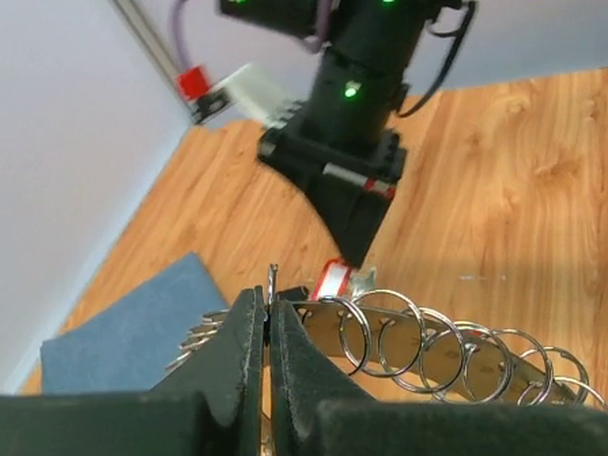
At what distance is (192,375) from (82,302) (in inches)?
28.21

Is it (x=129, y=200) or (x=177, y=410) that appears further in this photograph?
(x=129, y=200)

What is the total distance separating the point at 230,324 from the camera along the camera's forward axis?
114 millimetres

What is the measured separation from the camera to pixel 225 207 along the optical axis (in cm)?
74.0

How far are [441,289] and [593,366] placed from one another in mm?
142

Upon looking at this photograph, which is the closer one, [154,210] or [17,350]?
[17,350]

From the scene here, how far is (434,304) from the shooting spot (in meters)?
0.50

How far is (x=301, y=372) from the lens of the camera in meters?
0.09

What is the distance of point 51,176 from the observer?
73.3 cm

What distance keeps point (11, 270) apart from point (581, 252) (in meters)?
0.67

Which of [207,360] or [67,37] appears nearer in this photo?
[207,360]

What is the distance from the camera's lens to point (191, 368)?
9.0 centimetres

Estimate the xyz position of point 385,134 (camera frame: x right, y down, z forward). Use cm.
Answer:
(5.8, -6.7, 38.7)

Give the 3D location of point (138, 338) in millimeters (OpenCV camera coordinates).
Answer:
(-195, 129, 609)

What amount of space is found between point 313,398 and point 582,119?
0.60 meters

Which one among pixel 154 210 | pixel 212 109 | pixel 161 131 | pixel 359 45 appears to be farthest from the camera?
pixel 161 131

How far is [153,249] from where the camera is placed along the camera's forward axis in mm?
747

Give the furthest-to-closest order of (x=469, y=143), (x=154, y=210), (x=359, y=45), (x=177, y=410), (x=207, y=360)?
(x=154, y=210), (x=469, y=143), (x=359, y=45), (x=207, y=360), (x=177, y=410)

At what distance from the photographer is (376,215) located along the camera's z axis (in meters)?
0.38

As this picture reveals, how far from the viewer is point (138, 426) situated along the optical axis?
0.107 ft

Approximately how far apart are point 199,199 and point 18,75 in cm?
29.4

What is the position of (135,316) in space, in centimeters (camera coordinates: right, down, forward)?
(-20.6, 10.8, 63.5)

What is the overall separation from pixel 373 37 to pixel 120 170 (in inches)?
24.47
